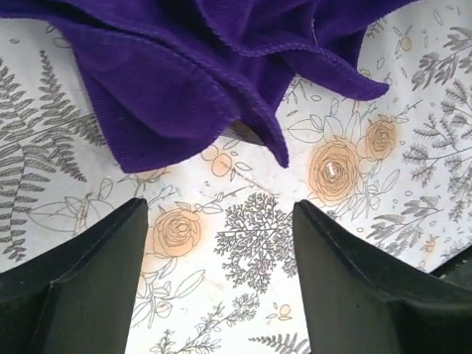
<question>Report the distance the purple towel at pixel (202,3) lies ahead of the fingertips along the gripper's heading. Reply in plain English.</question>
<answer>7.4 cm in the pointing direction.</answer>
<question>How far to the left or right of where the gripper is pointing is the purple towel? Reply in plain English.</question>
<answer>For the purple towel: 0.7 cm to the left.</answer>
